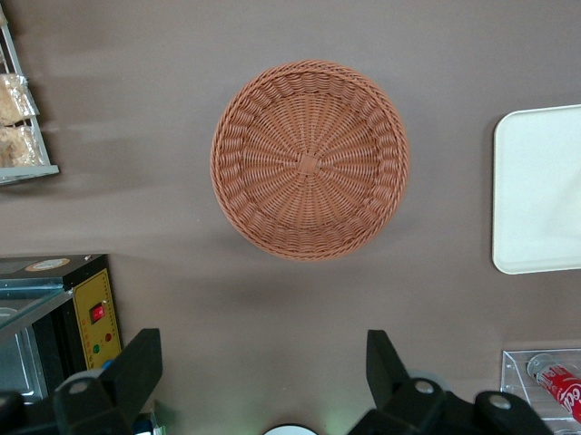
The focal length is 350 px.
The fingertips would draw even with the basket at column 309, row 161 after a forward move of 41 cm.
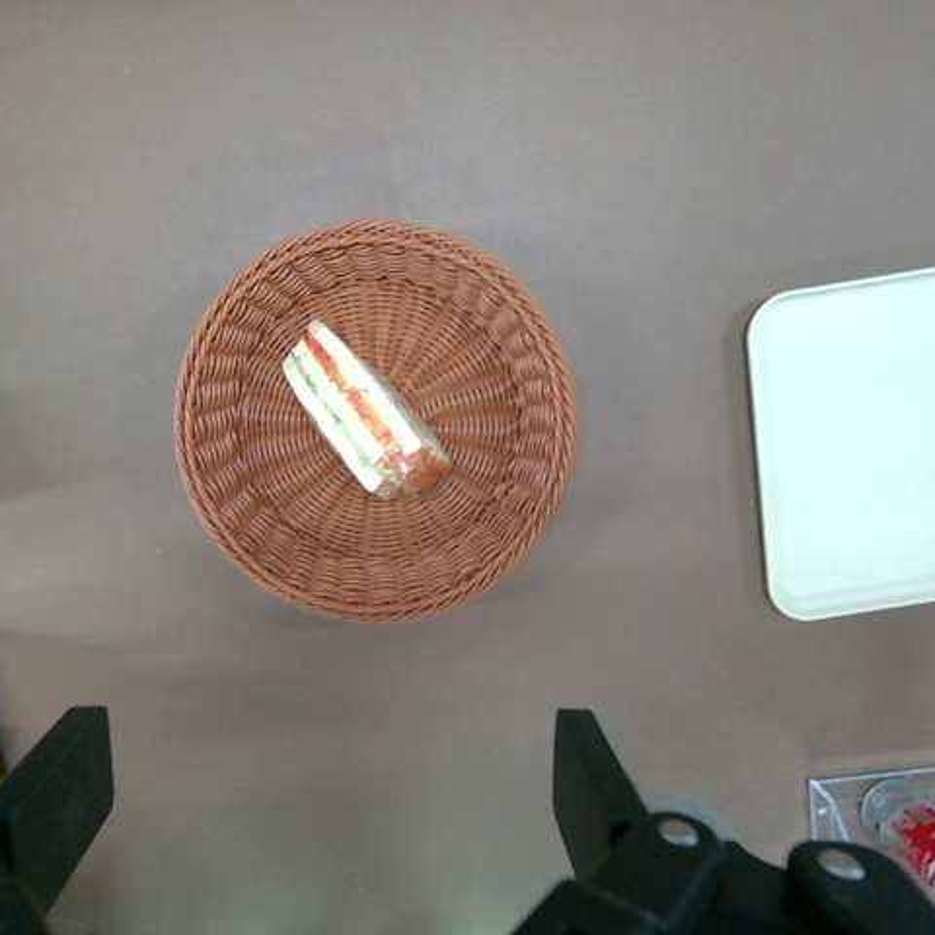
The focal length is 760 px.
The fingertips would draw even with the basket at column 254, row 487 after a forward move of 44 cm.
